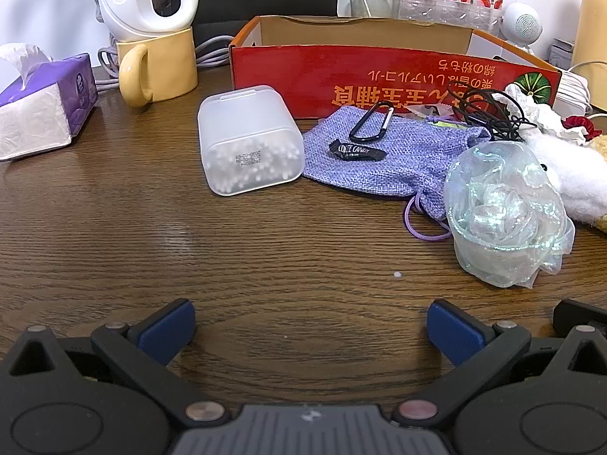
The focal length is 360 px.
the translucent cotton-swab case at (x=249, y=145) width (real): 2.5 in
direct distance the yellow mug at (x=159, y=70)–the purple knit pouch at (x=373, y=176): 11.1 in
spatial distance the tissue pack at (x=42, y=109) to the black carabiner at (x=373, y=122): 12.2 in
